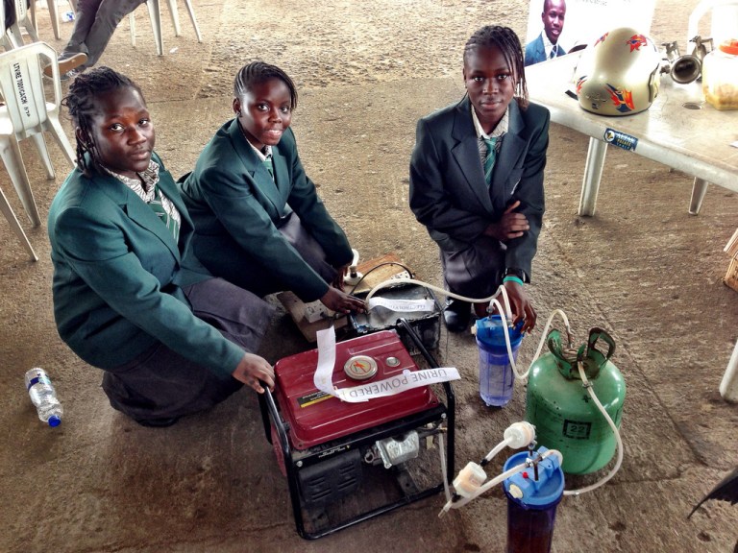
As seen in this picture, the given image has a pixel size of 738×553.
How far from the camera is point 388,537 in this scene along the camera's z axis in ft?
6.14

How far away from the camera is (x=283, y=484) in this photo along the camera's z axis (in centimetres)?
204

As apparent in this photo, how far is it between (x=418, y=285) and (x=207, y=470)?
1054mm

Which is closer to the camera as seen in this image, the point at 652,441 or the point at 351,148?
the point at 652,441

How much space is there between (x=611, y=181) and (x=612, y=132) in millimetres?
1330

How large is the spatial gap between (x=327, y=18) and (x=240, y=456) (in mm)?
5458

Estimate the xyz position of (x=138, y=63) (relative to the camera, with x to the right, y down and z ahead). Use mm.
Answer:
(-2017, -1865, 5648)

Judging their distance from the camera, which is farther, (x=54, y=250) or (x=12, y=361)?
(x=12, y=361)

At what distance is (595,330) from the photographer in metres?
1.73

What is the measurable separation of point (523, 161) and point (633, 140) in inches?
15.0

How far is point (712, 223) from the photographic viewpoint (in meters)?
3.16

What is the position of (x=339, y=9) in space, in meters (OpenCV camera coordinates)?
(-0.31, -2.84, 6.83)

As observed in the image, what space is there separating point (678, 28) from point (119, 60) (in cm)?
485

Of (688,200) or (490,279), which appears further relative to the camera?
(688,200)

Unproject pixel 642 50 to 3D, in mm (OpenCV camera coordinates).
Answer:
(1007, -834, 2375)

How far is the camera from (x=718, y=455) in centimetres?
204

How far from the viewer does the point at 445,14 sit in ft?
21.0

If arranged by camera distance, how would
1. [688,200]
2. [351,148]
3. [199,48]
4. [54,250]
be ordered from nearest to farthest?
[54,250] < [688,200] < [351,148] < [199,48]

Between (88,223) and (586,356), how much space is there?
143 centimetres

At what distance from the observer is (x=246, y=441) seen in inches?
86.9

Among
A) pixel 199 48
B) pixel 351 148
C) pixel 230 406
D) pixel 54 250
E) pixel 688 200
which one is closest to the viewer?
pixel 54 250

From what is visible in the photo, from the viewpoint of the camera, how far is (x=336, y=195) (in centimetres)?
362

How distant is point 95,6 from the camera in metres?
5.67
